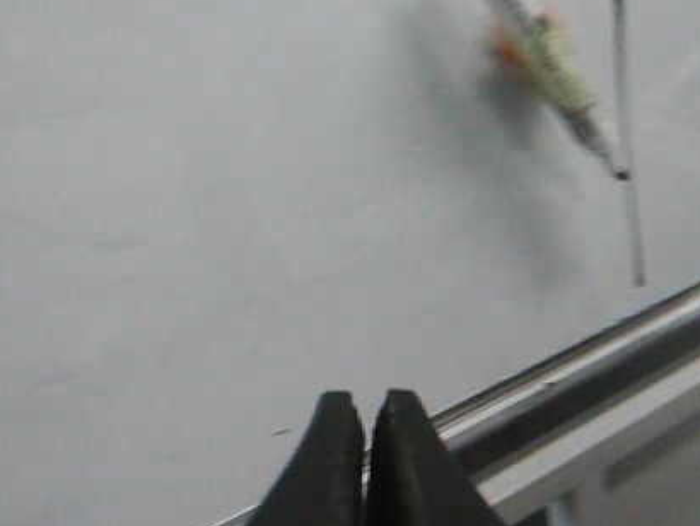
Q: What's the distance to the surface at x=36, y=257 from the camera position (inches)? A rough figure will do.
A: The surface at x=36, y=257 sits 9 in from the camera.
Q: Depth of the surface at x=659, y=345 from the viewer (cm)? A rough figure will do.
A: The z-distance from the camera to the surface at x=659, y=345 is 41 cm.
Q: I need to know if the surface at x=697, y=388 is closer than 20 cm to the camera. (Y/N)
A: N.
